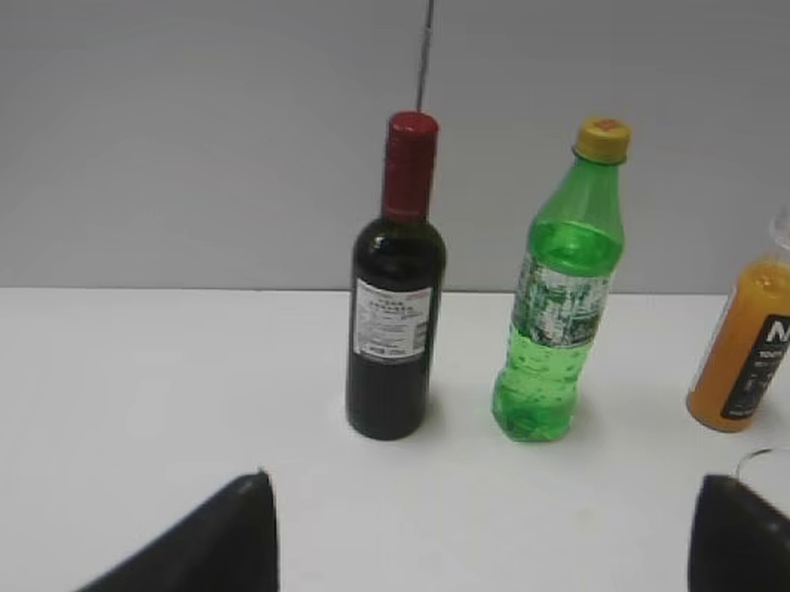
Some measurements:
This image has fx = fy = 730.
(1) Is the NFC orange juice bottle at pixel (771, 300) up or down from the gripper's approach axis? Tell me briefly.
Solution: It's down in the gripper's frame.
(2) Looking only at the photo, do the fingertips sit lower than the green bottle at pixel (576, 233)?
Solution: Yes.
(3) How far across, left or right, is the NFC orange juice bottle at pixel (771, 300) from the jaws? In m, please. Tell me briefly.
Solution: That's 0.201 m to the right.
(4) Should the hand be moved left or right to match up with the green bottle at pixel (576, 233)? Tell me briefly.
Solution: Right!
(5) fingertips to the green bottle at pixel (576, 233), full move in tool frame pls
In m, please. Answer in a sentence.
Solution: You'd move 0.062 m to the right, 0.031 m down and 0.332 m forward.
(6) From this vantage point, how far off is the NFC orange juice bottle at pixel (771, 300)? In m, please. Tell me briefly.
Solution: Depth: 0.496 m.
